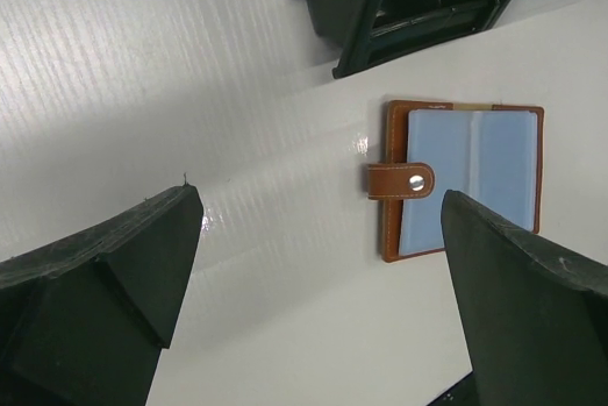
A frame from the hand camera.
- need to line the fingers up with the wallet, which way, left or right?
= right
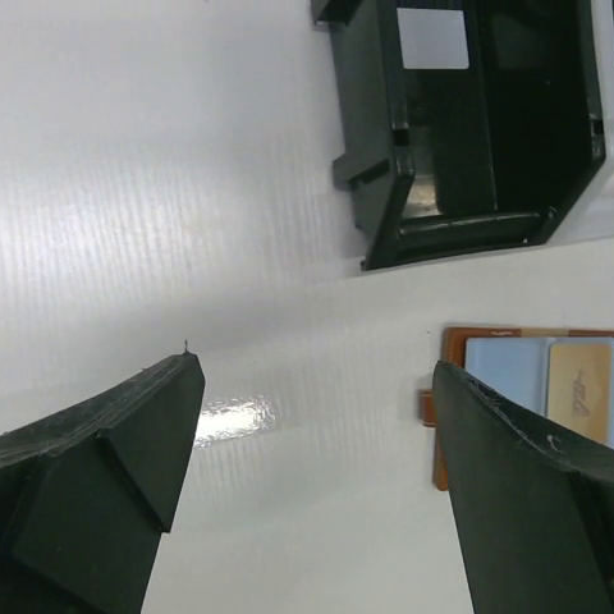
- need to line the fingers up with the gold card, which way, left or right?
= right
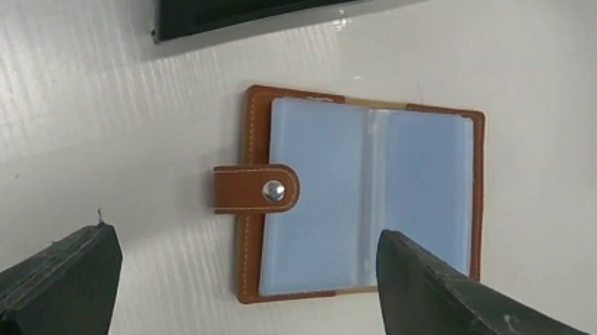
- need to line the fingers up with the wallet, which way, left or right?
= right
